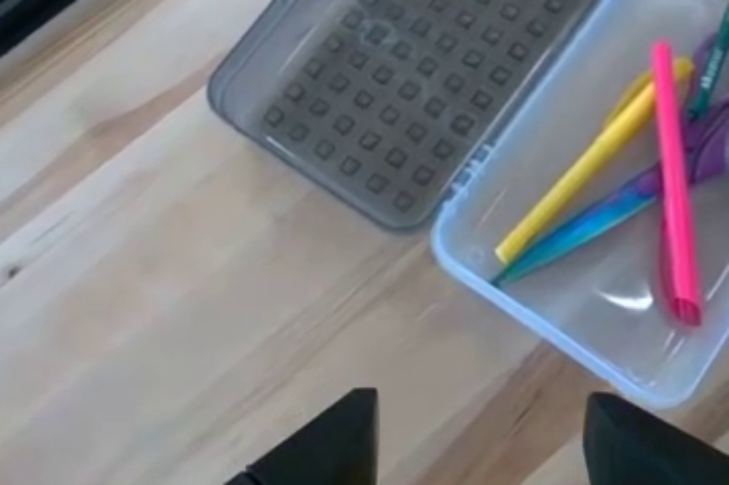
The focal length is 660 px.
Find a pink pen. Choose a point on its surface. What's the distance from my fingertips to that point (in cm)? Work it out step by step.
Where the fingertips would meet: at (494, 426), depth ≈ 11.0 cm
Pink pen: at (679, 264), depth ≈ 30.4 cm
Ahead = object depth - fingertip depth = 30.4 - 11.0 = 19.4 cm
Right of the fingertips ≈ 10.4 cm
Down from the fingertips ≈ -4.1 cm
Straight-line distance = sqrt(ahead^2 + right^2 + down^2) = sqrt(19.4^2 + 10.4^2 + (-4.1)^2) = 22.4 cm
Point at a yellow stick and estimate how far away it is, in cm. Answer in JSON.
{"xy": [634, 114], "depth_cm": 32.1}
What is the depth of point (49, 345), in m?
0.332
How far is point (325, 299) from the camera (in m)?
0.328
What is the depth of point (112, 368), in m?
0.328
